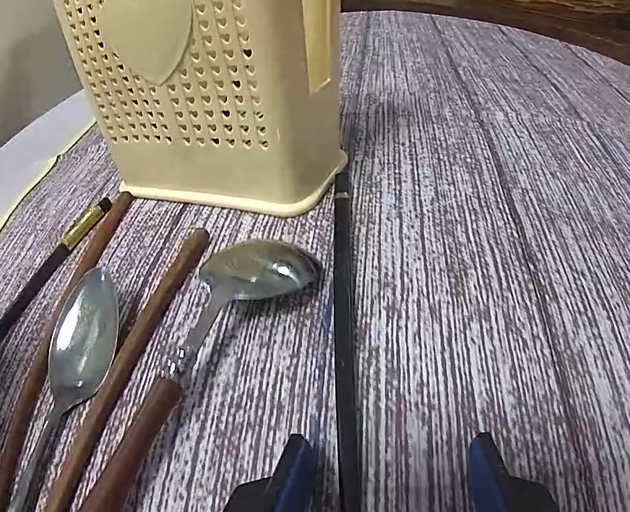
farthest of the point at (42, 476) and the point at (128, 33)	the point at (128, 33)
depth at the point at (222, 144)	8 inches
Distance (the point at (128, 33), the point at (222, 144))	3 inches
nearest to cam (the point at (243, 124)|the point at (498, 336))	the point at (498, 336)
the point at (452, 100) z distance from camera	12 inches
